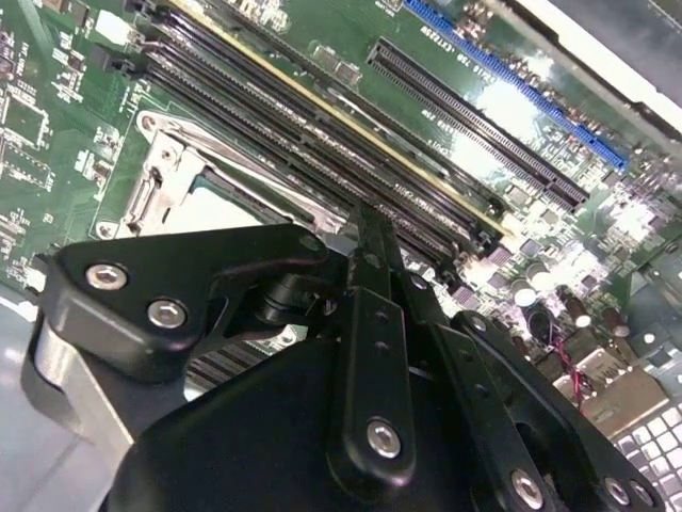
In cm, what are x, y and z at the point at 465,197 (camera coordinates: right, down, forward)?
(4.7, -2.1, 15.9)

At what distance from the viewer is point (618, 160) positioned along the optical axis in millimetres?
138

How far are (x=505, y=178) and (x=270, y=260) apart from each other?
10.1 centimetres

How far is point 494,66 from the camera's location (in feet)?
0.449

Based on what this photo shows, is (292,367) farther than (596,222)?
No

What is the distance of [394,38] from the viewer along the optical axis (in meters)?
0.139

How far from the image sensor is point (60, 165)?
0.578ft

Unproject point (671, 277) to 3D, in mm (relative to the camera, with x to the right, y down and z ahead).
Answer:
(122, 9, 152)

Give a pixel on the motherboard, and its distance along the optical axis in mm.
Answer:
[597, 213], 158 mm

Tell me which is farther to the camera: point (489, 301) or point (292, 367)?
point (489, 301)

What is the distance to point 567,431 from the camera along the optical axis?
8.9cm

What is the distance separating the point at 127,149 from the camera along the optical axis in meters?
0.169

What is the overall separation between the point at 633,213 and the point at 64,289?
179mm

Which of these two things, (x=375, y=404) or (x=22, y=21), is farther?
(x=22, y=21)

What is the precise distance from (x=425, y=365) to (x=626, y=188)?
0.113 m

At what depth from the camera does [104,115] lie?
0.164 metres

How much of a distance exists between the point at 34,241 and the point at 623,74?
0.756ft

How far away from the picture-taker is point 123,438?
0.062 m
